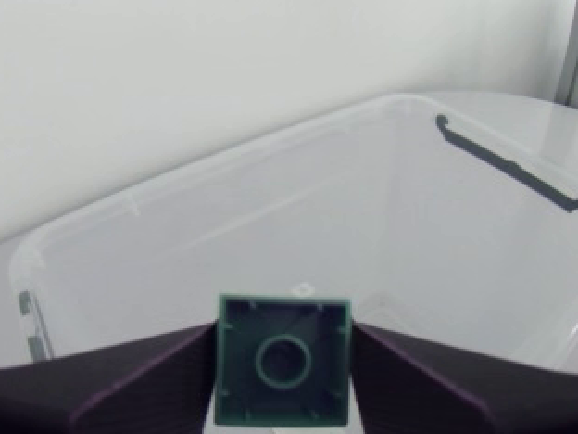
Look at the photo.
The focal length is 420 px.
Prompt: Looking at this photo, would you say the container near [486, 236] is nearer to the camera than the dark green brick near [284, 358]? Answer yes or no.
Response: No.

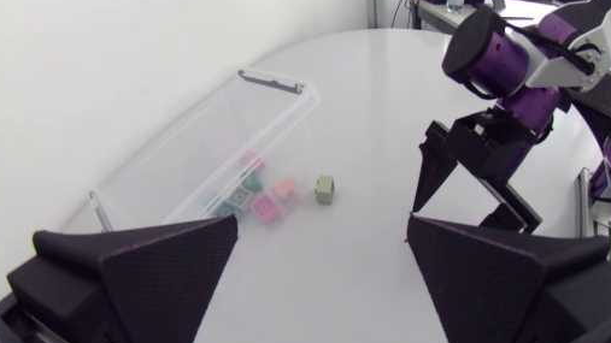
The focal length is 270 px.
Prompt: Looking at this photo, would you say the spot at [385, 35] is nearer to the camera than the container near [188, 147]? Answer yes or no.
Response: No.

